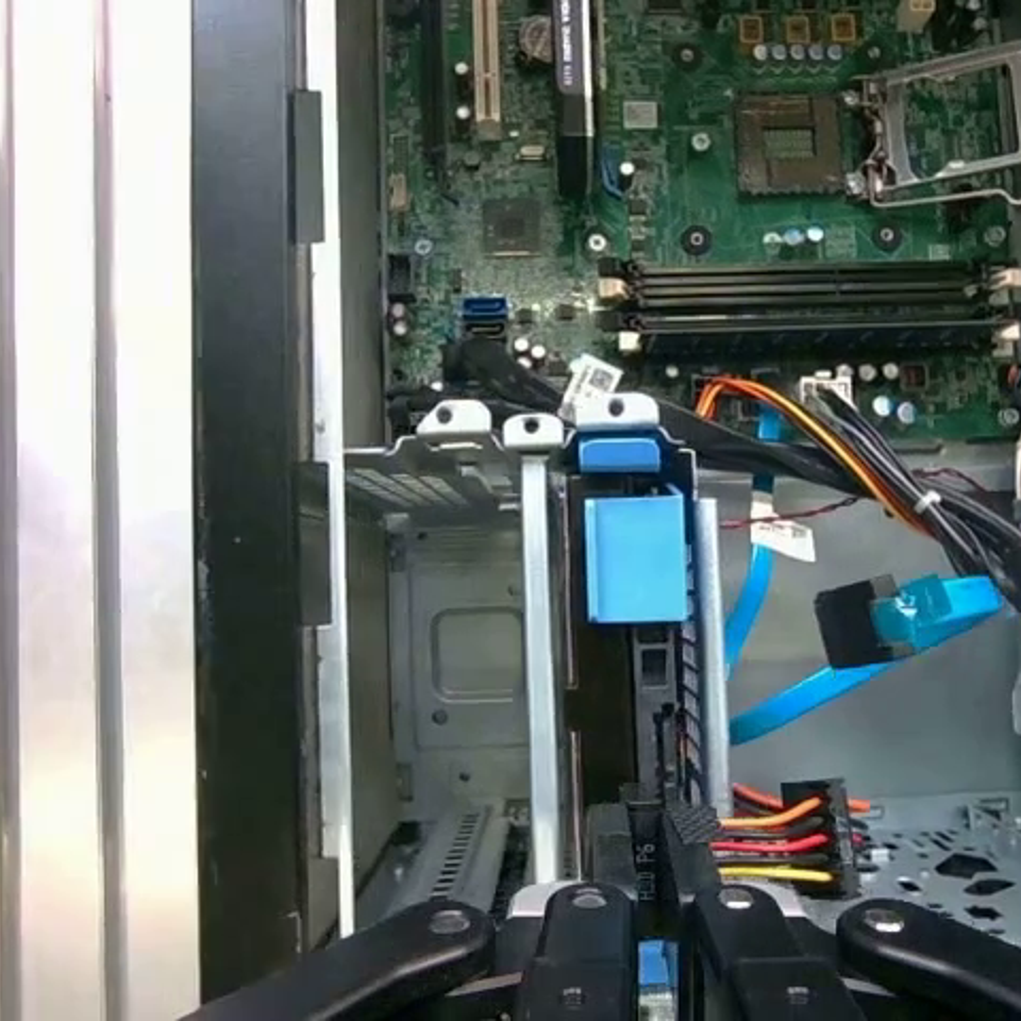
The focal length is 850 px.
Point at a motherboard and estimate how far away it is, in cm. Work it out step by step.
Location: (624, 181)
Endpoints: (388, 221), (1007, 221)
Size in the image = 1007 - 388 = 619 px
True size ~ 24.1 cm
Distance from the camera = focal length * true size / size in the image = 850 * 24.1 / 619 = 33.1 cm
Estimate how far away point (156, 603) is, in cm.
33.0
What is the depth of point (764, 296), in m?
0.316
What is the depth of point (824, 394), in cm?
29.3
